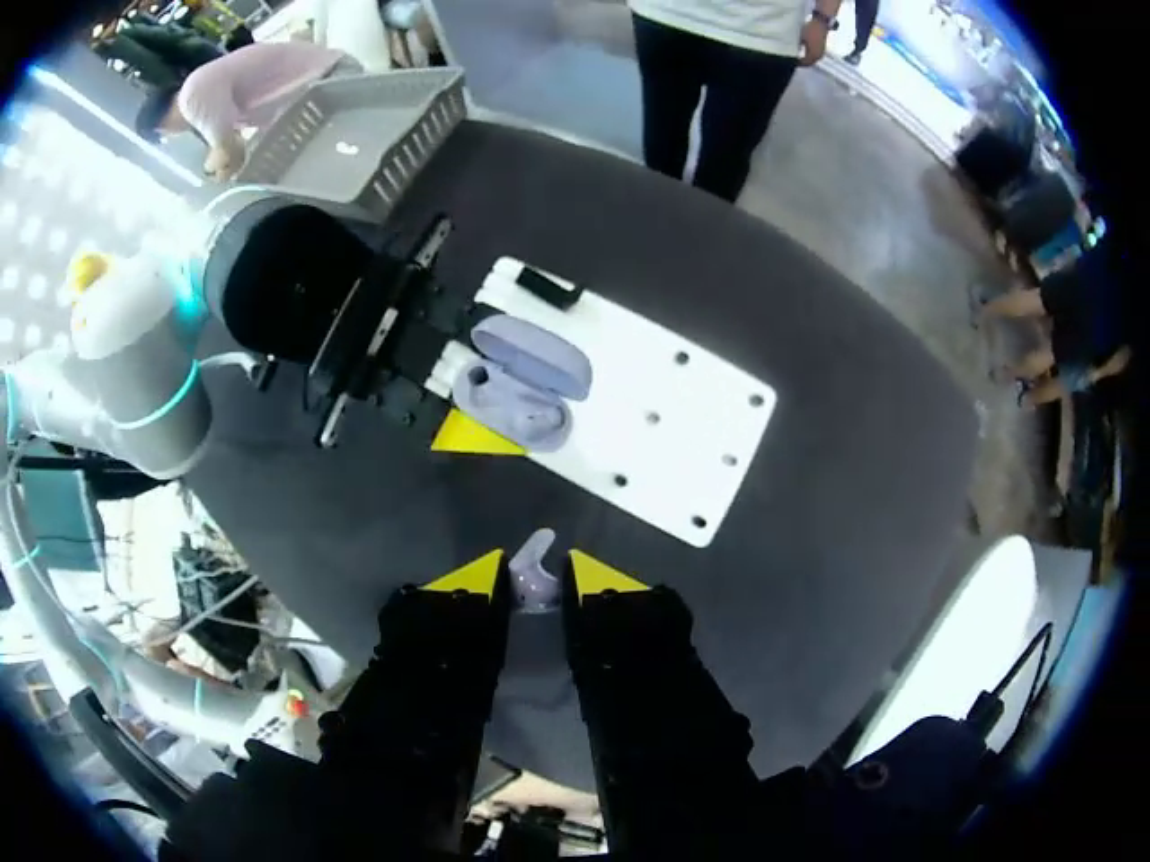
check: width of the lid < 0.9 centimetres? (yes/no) no
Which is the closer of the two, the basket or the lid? the lid
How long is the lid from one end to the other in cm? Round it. It's 5 centimetres long.
